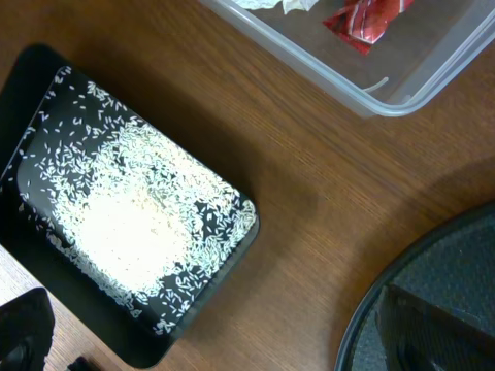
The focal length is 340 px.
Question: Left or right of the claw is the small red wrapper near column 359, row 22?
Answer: Right

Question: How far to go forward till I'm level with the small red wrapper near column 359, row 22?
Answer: 0.194 m

